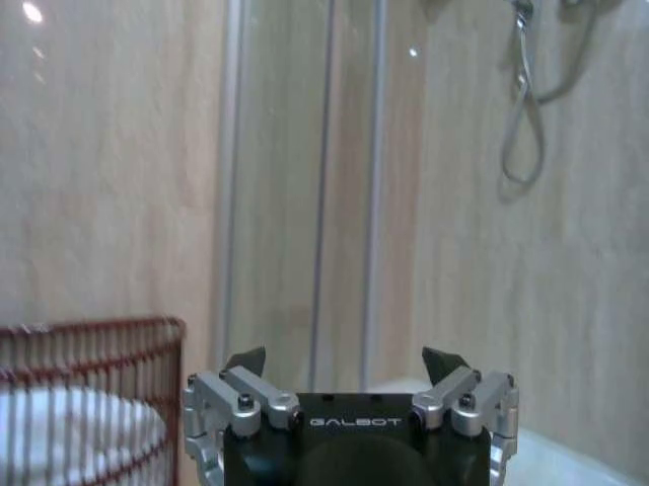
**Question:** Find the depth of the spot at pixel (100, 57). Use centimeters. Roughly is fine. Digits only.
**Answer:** 67

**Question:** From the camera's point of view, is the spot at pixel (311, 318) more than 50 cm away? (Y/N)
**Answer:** Y

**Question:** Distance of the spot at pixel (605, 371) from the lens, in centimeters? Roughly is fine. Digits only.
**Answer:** 91

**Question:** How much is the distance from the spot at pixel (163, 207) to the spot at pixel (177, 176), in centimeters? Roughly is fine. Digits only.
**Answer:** 6

